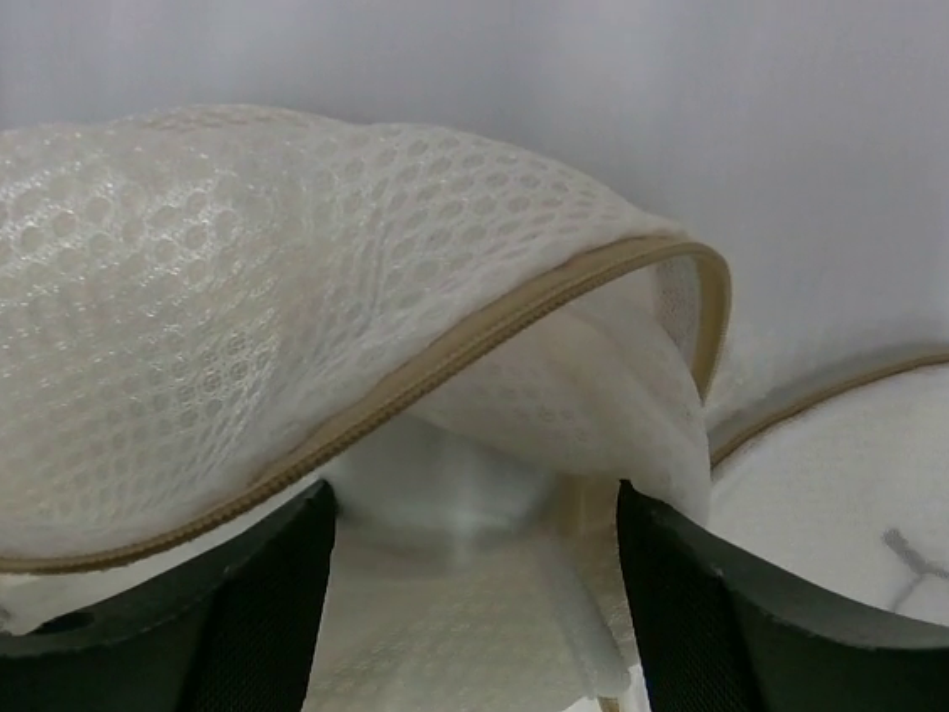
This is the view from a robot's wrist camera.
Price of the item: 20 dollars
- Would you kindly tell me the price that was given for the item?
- The price given is 20 dollars.
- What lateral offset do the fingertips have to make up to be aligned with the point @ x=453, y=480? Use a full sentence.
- The off-center distance of the point @ x=453, y=480 from the gripper centerline is 5 millimetres left.
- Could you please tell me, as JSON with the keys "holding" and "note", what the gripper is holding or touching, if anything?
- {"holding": null, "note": "The fingers are apart with pale fabric between and behind them; whether they touch it is unclear."}
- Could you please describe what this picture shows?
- Two black gripper fingers are spread apart near a crumpled white mesh fabric item with tan zipper-like edging, against a pale grey background.
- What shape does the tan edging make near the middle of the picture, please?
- A curved arch
